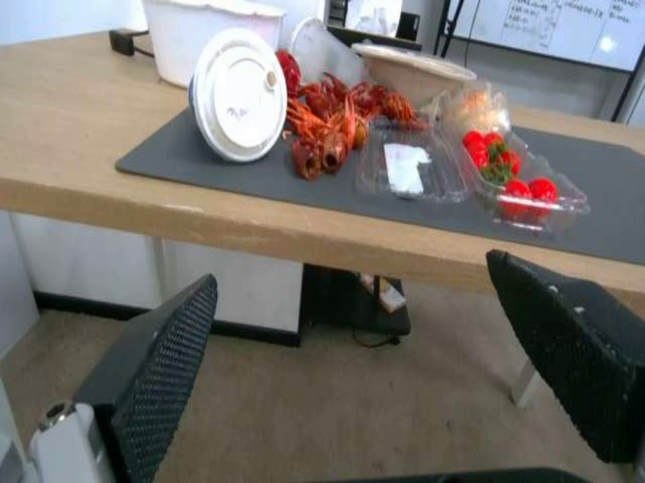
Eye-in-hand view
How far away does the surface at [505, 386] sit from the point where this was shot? About 47.1 in
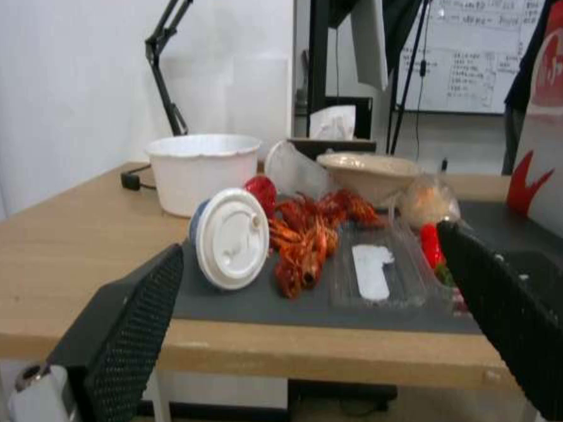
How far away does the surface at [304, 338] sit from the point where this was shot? About 11.4 in
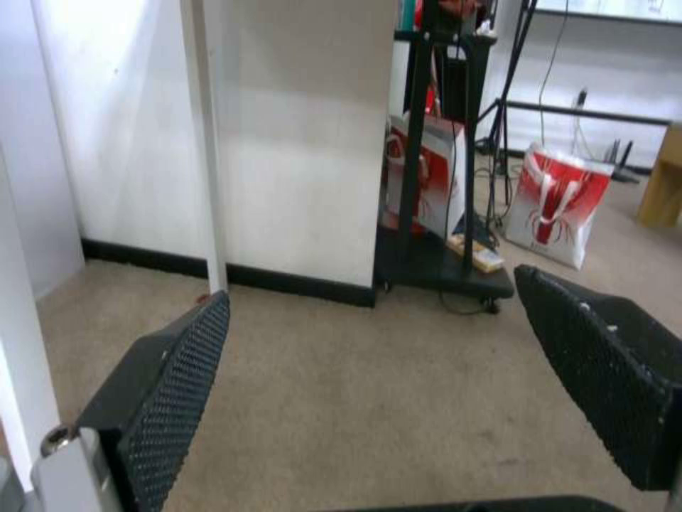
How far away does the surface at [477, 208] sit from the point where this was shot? About 70.7 in
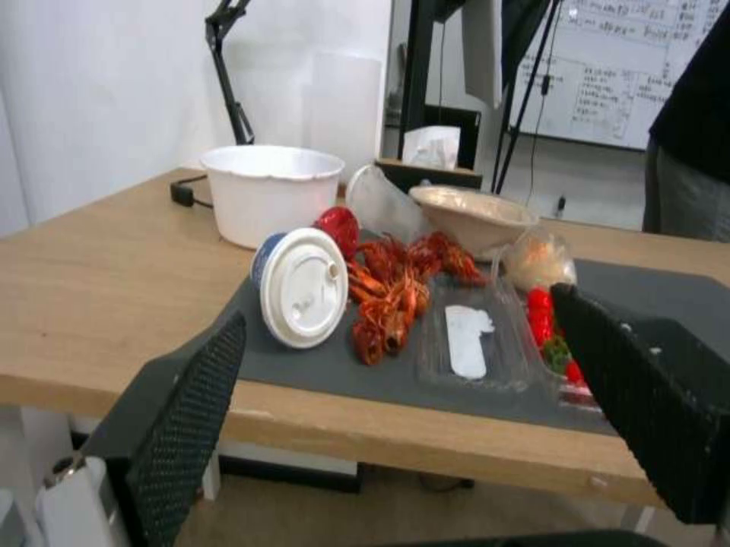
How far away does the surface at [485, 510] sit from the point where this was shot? About 46.0 in
